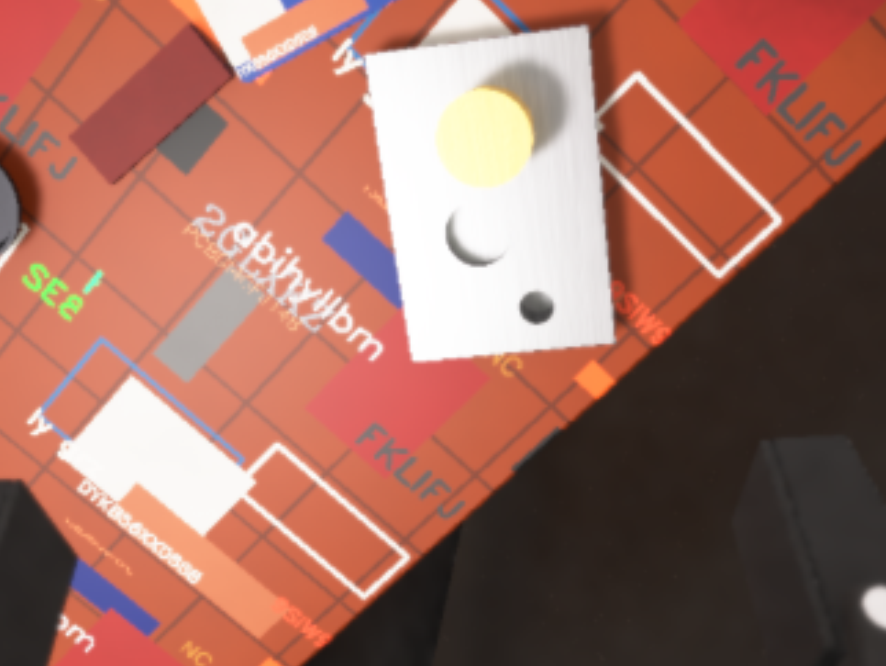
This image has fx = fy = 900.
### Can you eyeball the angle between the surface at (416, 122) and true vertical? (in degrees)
90

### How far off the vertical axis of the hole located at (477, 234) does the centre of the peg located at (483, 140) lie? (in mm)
43

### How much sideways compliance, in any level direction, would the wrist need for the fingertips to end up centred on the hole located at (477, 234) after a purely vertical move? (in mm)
25

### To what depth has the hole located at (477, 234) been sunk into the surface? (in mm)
9

